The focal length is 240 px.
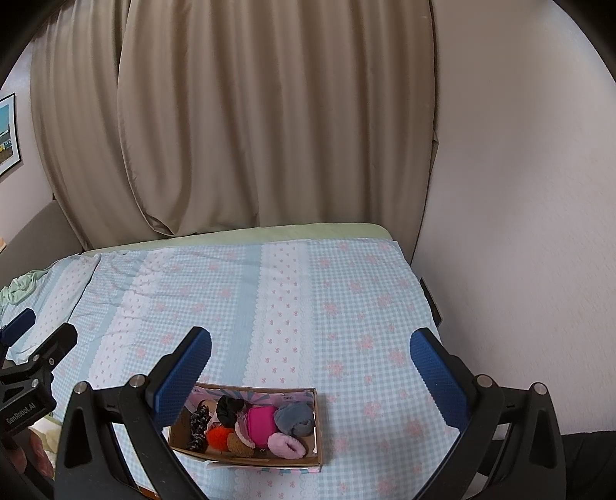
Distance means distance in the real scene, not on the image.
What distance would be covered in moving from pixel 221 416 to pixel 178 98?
106.7cm

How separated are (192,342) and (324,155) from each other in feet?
3.19

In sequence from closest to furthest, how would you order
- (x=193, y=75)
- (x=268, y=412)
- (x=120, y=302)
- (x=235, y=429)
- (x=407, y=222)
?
(x=235, y=429) → (x=268, y=412) → (x=193, y=75) → (x=120, y=302) → (x=407, y=222)

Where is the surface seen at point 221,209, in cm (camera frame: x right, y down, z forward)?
(-40.3, -25.0, 102.5)

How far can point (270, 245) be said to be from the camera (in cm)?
94.8

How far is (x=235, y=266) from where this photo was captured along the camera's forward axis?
34.30 inches

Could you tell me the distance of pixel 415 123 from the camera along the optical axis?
0.74m

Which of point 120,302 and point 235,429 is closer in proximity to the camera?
point 235,429

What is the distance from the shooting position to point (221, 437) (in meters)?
0.38

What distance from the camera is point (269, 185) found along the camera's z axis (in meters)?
0.99

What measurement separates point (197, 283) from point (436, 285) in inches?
37.28

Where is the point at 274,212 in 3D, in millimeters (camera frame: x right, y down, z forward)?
(-159, -236, 1074)

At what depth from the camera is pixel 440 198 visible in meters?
0.80

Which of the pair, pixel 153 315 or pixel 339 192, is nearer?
pixel 153 315

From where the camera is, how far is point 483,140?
1.570 feet

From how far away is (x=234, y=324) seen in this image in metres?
0.68

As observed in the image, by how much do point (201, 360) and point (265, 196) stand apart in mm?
996
